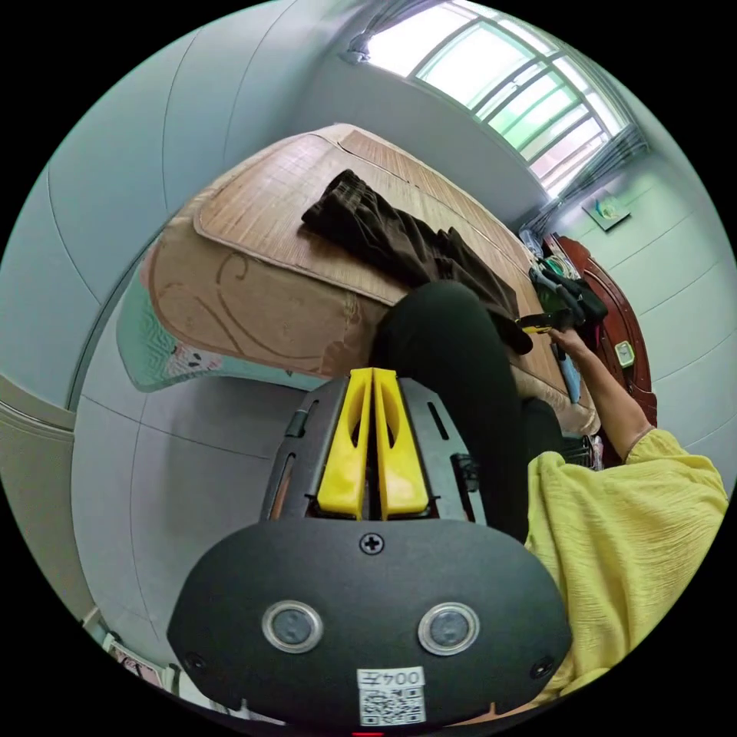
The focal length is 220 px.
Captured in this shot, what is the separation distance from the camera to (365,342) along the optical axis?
1.264 ft

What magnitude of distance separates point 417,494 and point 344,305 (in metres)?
0.325

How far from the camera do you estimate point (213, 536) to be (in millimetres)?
481

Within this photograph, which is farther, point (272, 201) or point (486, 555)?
point (272, 201)

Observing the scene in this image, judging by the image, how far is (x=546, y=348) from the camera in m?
0.812

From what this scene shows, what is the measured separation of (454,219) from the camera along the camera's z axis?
773 mm

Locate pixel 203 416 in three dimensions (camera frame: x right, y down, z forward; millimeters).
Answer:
(-575, 140, 612)

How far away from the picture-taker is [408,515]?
6.1cm

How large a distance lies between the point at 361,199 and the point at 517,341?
1.856 ft

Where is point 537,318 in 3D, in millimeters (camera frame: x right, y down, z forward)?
(460, -156, 479)

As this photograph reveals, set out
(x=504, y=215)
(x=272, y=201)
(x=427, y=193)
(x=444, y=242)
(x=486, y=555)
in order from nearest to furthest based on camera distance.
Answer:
(x=486, y=555)
(x=272, y=201)
(x=444, y=242)
(x=427, y=193)
(x=504, y=215)

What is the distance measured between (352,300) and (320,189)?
36.1 centimetres

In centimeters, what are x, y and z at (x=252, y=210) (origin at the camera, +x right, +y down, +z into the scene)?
(-21.1, -29.4, 28.5)

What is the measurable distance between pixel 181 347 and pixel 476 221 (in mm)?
1460

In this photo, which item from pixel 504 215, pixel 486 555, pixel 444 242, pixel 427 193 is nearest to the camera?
pixel 486 555

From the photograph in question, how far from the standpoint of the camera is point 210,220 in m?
0.230

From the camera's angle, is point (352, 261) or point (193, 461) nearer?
point (352, 261)

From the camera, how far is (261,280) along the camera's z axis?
11.44 inches

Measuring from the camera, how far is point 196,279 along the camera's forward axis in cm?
25.0

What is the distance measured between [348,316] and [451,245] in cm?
41.5

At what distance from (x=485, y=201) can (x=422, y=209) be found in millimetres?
2116

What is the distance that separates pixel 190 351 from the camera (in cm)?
33.4

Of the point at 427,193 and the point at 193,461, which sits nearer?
the point at 193,461
